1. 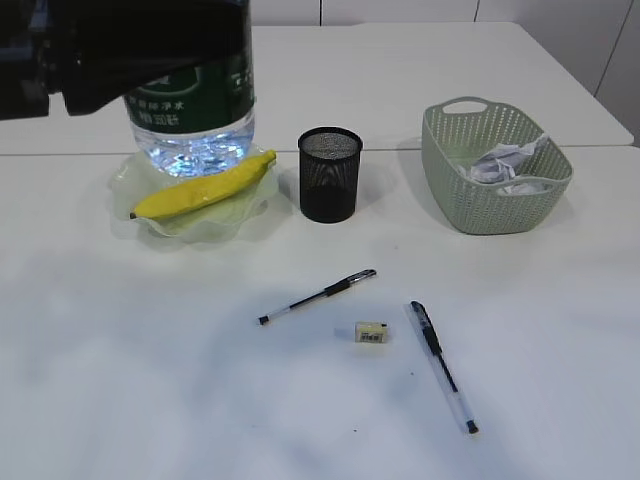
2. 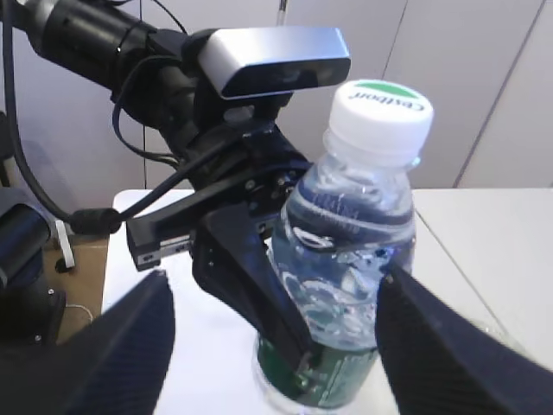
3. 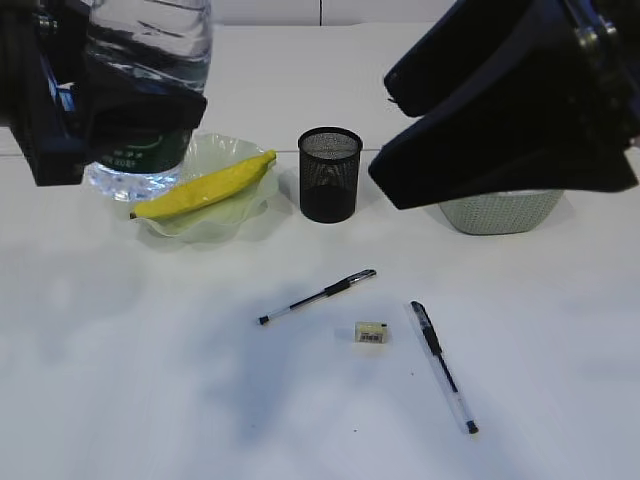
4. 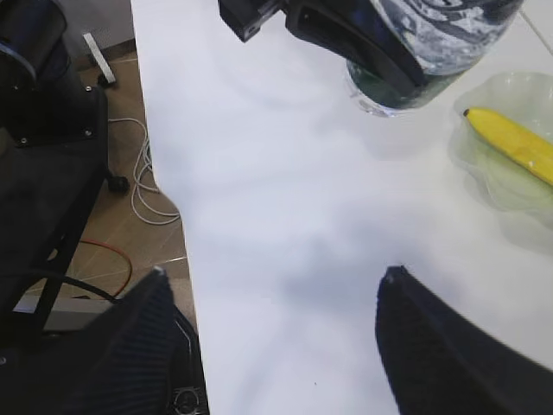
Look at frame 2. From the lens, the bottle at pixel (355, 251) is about 7.4in away.
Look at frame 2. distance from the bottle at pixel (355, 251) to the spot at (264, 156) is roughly 3.6in
